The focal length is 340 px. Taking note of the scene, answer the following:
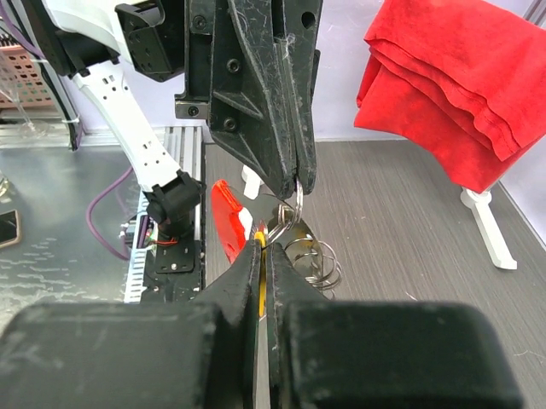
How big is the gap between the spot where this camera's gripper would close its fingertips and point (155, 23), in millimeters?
221

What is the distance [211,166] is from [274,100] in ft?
2.167

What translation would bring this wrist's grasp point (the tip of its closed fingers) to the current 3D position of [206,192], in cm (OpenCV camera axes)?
(-13.3, -5.1, 58.6)

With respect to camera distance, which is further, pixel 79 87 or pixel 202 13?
pixel 79 87

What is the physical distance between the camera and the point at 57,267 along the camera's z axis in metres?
0.599

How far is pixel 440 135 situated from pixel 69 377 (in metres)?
0.688

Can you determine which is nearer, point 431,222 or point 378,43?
point 378,43

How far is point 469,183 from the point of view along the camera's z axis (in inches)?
23.96

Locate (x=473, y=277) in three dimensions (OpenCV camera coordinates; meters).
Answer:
(0.399, 0.134, 0.645)

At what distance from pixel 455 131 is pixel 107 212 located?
679 millimetres

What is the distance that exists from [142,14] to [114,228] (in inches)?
18.82

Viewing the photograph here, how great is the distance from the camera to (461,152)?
0.587 metres

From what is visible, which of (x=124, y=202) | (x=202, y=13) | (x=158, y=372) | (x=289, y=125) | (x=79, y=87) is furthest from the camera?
(x=124, y=202)

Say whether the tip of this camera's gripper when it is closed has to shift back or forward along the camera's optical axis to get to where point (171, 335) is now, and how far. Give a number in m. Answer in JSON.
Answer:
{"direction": "back", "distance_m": 0.114}

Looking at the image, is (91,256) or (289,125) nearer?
(289,125)

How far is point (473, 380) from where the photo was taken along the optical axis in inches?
1.18

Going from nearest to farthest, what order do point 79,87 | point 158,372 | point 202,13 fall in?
point 158,372 → point 202,13 → point 79,87

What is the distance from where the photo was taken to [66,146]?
786 mm

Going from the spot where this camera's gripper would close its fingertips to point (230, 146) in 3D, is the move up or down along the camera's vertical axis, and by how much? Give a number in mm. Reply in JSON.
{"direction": "up", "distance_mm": 51}

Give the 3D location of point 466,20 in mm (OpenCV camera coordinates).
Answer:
(282, -267, 472)

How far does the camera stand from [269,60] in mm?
141

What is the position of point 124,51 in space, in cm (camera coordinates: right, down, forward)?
(-13.6, -14.9, 31.6)

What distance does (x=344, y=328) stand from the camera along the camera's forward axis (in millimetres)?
33

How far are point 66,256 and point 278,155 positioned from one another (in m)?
0.622

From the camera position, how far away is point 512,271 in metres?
0.659

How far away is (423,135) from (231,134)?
1.865ft

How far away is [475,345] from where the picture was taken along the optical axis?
0.032 metres
